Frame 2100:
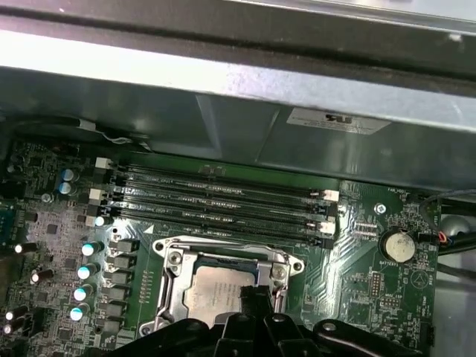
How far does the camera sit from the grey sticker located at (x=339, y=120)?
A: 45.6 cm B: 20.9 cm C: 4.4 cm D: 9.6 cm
D
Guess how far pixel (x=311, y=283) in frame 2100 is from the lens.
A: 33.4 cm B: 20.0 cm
B
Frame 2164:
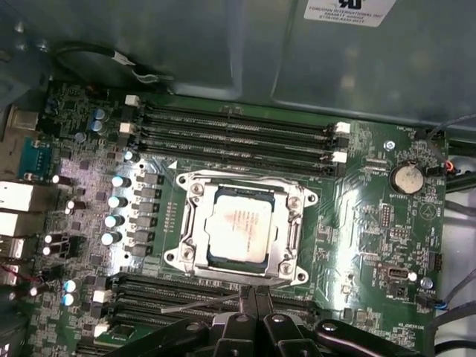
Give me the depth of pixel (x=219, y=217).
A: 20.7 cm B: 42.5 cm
A
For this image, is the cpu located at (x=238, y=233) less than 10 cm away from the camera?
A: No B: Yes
A
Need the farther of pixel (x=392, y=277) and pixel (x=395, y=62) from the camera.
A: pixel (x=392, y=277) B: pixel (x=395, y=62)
A
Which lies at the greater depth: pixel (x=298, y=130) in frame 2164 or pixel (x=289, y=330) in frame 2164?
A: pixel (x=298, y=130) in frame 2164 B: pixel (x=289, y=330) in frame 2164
A
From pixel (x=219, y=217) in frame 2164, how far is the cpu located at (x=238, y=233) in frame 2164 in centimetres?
1.7 cm
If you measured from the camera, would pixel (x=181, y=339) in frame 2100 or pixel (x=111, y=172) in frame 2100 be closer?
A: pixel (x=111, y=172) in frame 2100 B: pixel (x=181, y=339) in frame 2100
B
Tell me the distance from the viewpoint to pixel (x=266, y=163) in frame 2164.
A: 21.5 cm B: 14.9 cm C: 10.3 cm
A
